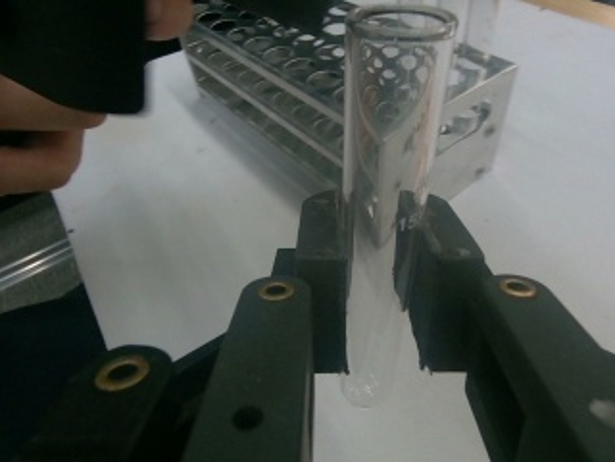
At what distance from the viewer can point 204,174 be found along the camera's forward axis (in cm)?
30.8

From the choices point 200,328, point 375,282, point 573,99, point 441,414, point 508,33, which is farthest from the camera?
point 508,33

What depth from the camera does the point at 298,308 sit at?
68mm

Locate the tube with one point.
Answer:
(394,145)

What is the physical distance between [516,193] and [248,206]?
172 mm

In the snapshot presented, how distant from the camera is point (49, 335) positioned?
0.29 metres

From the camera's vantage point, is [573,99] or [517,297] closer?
[517,297]

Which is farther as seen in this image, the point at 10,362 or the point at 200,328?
the point at 10,362

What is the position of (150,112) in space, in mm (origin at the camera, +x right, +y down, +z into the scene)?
(-136, -104, 378)

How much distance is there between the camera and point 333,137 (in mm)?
231

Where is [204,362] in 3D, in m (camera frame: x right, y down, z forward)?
(-0.017, 0.021, 0.069)

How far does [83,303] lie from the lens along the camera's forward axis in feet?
1.01

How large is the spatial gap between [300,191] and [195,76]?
16.4cm

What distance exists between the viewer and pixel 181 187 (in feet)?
0.99

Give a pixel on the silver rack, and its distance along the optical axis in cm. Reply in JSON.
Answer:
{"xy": [319, 87], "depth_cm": 22.7}

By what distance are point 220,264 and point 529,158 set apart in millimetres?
214

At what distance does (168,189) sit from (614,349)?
0.28m

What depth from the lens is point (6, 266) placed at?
4.180 ft

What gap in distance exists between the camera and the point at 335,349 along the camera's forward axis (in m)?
0.08
